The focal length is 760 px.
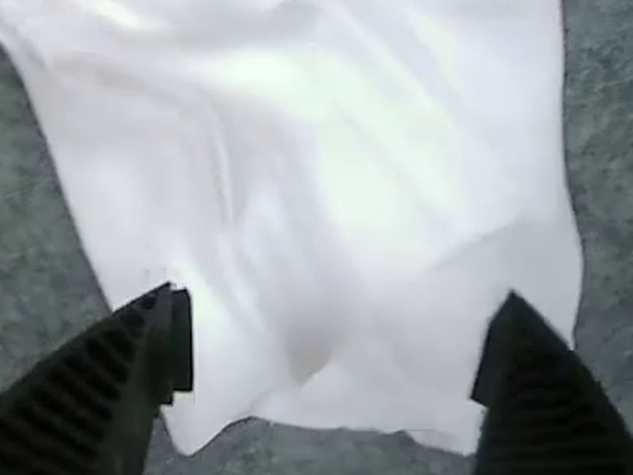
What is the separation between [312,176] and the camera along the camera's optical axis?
199 mm

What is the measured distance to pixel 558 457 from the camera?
0.308ft

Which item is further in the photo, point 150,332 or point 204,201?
point 204,201

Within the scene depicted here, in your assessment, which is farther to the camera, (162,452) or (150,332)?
(162,452)

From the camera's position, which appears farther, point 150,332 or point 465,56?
point 465,56

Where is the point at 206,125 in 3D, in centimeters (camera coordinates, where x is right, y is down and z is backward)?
(-2.8, -2.8, -18.9)

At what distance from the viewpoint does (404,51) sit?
185mm

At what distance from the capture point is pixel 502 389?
0.350ft

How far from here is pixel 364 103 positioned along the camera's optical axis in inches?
7.48

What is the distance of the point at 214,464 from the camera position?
9.73 inches

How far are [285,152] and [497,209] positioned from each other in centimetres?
5.9

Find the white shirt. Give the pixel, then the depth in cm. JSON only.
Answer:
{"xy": [281, 98], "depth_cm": 18.7}

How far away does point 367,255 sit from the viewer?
212 mm

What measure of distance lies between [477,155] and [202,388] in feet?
0.339

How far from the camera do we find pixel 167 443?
0.793 feet

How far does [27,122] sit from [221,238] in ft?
0.192

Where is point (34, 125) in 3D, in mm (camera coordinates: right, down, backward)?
(-70, -28, -185)
